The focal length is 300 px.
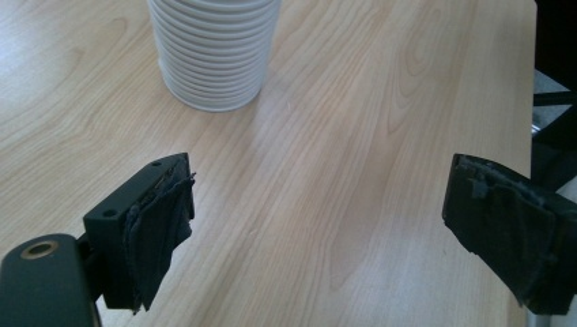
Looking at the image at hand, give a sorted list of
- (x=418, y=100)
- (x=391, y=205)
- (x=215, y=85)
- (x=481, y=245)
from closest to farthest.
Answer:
(x=481, y=245) → (x=215, y=85) → (x=391, y=205) → (x=418, y=100)

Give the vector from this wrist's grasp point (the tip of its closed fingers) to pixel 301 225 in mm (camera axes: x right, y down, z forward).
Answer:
(-2, 36, 72)

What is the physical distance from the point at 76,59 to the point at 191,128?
0.092 m

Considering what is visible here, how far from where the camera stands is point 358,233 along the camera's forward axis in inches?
7.49

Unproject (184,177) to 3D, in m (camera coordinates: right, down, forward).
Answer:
(-0.032, 0.004, 0.091)

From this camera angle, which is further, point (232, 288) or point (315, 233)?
point (315, 233)

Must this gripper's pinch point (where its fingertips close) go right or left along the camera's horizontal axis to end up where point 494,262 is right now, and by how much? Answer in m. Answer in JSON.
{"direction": "right", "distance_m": 0.036}

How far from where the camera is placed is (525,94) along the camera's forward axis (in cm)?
30.1

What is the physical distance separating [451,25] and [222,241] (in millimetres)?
333

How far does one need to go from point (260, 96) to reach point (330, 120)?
0.055 metres

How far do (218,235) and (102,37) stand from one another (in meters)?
0.167

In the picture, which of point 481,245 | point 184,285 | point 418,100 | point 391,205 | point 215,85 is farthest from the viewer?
point 418,100

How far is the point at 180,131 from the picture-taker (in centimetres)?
19.3

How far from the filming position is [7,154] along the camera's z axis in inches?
6.40

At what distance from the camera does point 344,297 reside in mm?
171

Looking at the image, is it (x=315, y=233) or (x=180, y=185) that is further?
(x=315, y=233)

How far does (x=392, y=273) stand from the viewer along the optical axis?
0.604 ft

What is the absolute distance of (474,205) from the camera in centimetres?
7.1

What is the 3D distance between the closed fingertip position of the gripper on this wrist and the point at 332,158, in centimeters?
10.2

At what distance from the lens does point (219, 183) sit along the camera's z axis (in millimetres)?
184

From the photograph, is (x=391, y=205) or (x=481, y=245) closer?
(x=481, y=245)

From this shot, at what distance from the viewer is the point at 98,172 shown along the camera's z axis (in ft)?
0.556

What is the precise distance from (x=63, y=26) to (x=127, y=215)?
21.7 cm

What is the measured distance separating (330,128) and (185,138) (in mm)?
103

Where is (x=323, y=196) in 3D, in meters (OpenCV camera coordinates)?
(0.023, 0.022, 0.196)

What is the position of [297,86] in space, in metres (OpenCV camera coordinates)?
(0.007, -0.061, 0.233)

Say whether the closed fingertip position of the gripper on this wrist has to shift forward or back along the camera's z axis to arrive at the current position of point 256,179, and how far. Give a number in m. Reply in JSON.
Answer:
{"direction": "forward", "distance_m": 0.079}
